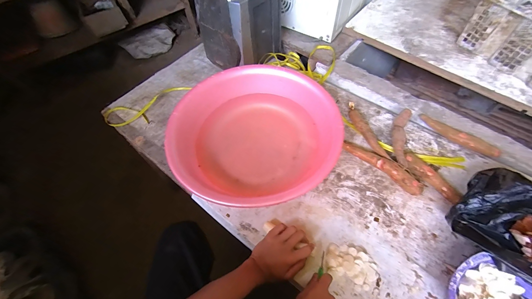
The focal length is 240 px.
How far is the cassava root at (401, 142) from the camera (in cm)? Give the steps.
Opposite edges: (406, 108), (401, 165)
True span ≈ 15.5 cm
Span in the image = √((406 - 401)² + (165 - 108)²) = 57 px
Depth = focal length × true span / span in the image = 240 × 15.5 / 57 = 65.3 cm
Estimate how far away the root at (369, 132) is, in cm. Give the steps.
Opposite edges: (350, 101), (391, 160)
True span ≈ 20.1 cm
Span in the image = √((391 - 350)² + (160 - 101)²) = 72 px
Depth = focal length × true span / span in the image = 240 × 20.1 / 72 = 67.0 cm
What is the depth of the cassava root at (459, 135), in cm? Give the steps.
Opposite edges: (420, 117), (500, 152)
True span ≈ 23.6 cm
Span in the image = √((500 - 420)² + (152 - 117)²) = 87 px
Depth = focal length × true span / span in the image = 240 × 23.6 / 87 = 65.1 cm
